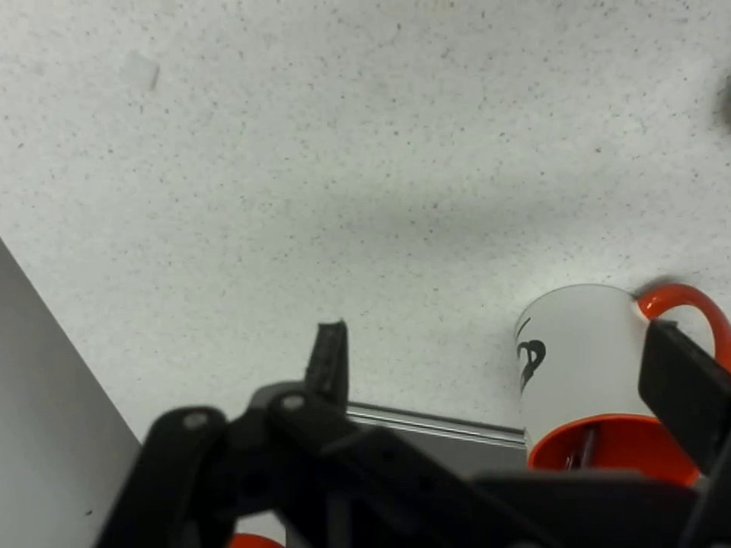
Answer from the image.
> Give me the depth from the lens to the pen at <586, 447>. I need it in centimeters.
30.3 centimeters
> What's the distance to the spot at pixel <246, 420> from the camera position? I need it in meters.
0.119 meters
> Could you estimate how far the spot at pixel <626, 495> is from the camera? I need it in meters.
0.090 meters
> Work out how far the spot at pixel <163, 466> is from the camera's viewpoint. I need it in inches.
3.8 inches
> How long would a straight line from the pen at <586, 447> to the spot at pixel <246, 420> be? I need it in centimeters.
24.4 centimeters
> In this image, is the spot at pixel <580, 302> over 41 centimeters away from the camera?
no
